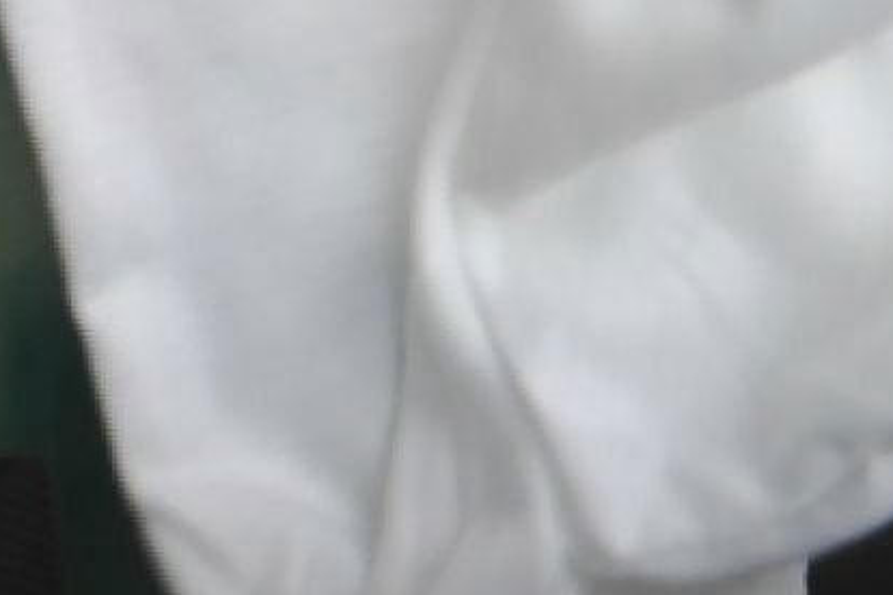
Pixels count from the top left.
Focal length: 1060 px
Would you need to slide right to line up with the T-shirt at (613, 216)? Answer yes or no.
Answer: yes
